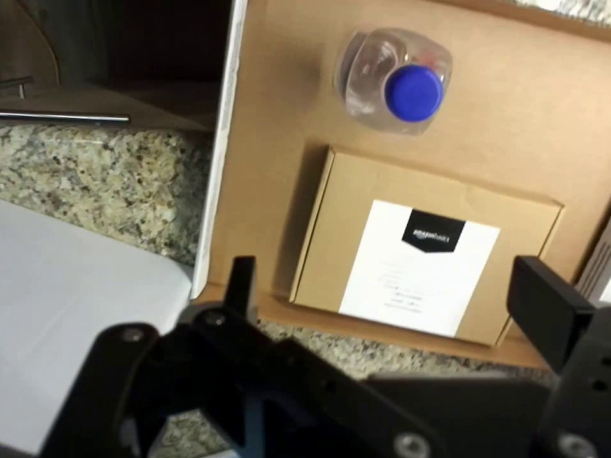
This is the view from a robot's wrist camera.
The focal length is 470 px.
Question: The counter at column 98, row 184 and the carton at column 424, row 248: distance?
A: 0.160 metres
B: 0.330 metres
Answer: B

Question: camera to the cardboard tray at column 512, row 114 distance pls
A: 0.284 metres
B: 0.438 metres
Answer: B

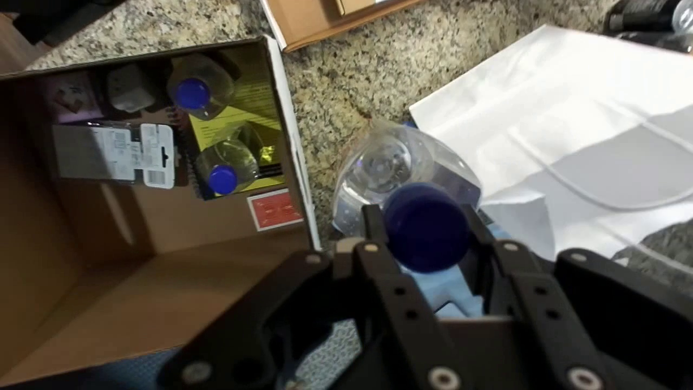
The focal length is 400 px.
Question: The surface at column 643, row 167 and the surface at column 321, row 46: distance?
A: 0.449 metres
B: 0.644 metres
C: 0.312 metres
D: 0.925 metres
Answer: A

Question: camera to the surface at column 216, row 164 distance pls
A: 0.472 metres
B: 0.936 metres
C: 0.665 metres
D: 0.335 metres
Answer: A

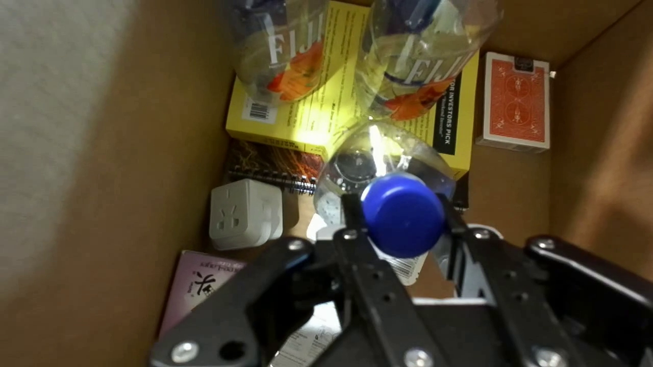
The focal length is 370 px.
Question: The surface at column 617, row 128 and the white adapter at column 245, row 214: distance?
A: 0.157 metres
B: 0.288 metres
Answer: B

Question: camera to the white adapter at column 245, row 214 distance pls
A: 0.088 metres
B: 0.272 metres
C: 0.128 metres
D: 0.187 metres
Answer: B

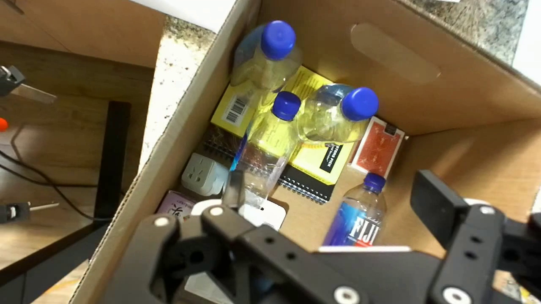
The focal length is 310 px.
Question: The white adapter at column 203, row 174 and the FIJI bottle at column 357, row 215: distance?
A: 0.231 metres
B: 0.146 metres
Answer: A

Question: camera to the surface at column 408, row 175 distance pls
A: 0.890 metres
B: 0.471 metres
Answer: B

